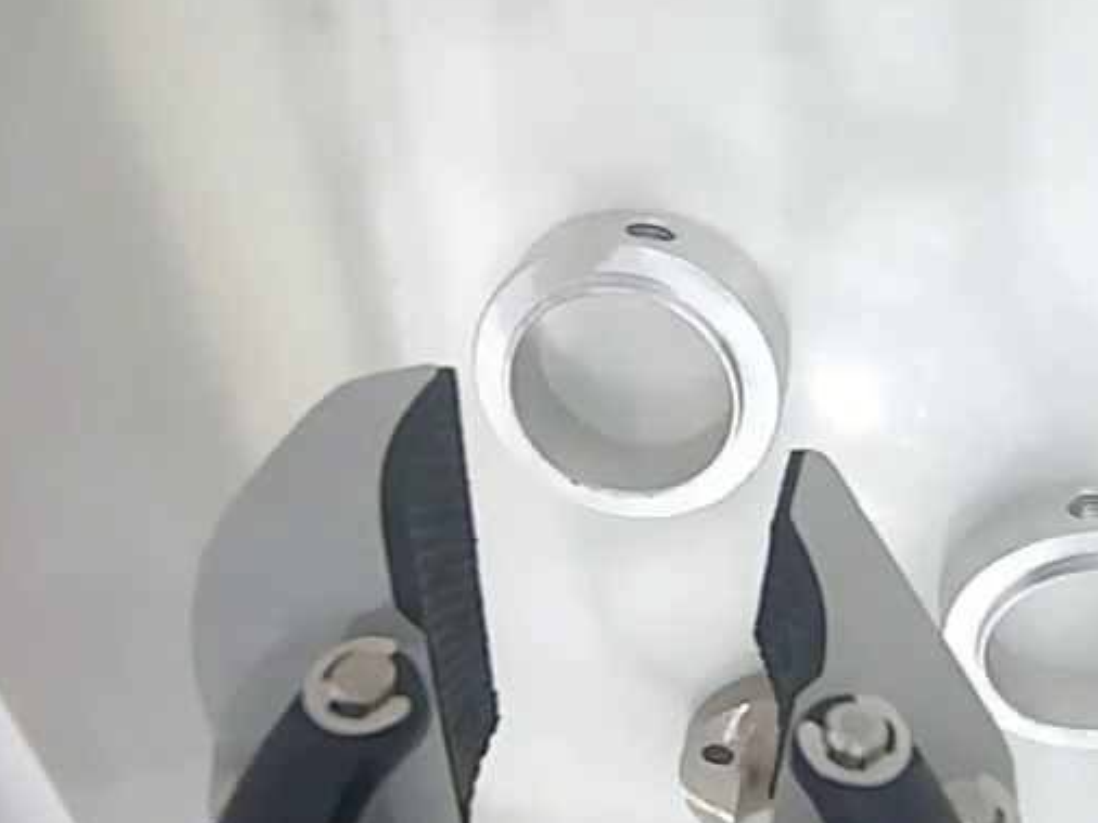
gripper aperture needed for the small metal flanged bushing near [630, 361] (m)? Reply in plain English.
Answer:
About 0.049 metres, judging by the image.
distance from camera to the small metal flanged bushing near [630, 361] (m)? Reply in plain English.
Answer:
0.174 metres or so.
